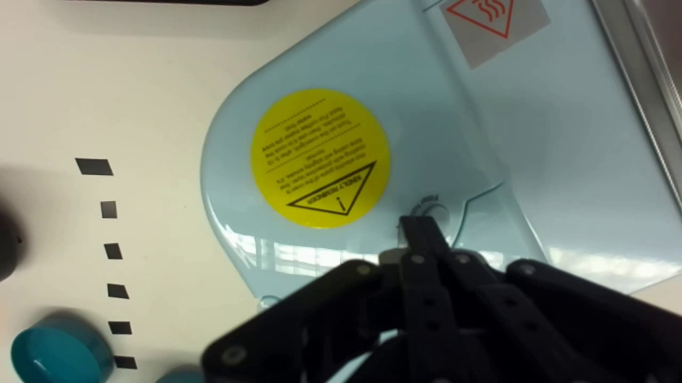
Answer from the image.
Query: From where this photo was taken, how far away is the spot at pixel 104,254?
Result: 44.4 cm
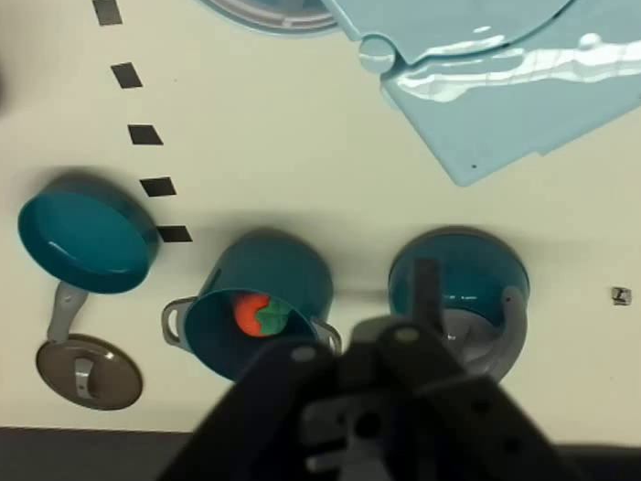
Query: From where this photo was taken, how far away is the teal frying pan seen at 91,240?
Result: 63.8 cm
